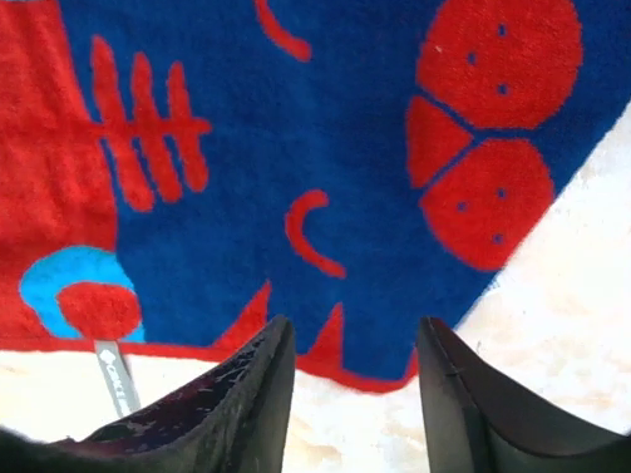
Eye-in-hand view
> Teleop check — nudging the hand 15 cm forward, would it still be short of the grey label @ (112,365)?
a: Yes
b: No
b
> Tell me whether the grey label @ (112,365) is left or right of the end effector.
a: left
b: right
a
